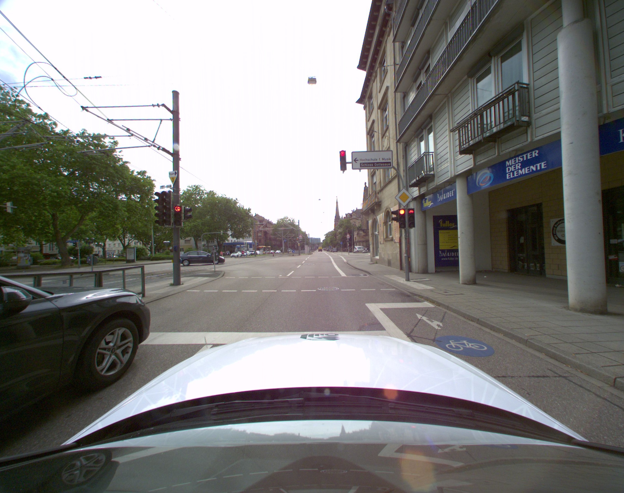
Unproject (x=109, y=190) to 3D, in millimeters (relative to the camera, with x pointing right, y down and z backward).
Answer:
(-25180, -6548, -28476)

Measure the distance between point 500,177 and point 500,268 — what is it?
674cm

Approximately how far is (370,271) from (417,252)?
2.76 metres

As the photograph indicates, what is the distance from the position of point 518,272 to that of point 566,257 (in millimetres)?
7320

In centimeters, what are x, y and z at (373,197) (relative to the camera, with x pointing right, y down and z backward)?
(439, -358, -1788)

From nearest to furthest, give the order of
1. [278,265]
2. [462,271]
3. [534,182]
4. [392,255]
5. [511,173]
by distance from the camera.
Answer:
1. [511,173]
2. [462,271]
3. [534,182]
4. [392,255]
5. [278,265]

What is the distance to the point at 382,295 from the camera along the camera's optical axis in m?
7.11

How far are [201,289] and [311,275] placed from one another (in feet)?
19.1

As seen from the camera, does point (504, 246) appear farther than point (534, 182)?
Yes

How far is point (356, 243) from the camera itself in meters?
77.3

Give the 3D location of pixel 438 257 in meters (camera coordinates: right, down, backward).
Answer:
(6.42, 0.66, -12.23)

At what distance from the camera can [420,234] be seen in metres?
12.1

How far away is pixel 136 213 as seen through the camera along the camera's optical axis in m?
37.3

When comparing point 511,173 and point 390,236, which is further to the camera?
point 390,236

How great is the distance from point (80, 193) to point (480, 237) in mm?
38395

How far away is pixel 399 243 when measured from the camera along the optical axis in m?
13.4

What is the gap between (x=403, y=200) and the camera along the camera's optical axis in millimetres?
10029

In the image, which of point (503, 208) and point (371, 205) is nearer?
point (503, 208)

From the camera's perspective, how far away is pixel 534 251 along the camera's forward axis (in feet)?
33.2

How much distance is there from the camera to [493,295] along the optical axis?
20.3ft

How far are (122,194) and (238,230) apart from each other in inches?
1503

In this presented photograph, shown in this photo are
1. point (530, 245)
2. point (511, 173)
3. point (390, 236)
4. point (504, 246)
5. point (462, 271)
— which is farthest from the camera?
point (390, 236)

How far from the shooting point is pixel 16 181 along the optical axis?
2202 cm
